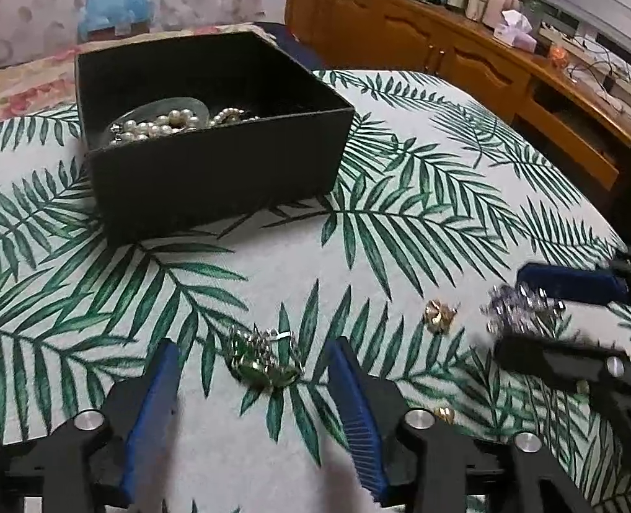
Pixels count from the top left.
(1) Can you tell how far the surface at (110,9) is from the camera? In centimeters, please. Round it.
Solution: 136 centimeters
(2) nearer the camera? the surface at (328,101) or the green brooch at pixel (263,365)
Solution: the green brooch at pixel (263,365)
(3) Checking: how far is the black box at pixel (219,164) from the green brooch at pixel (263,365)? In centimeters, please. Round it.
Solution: 9 centimeters
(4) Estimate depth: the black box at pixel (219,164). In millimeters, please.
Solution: 160 millimeters
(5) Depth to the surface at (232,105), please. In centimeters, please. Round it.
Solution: 26 centimeters
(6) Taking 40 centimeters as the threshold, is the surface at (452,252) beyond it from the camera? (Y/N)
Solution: N
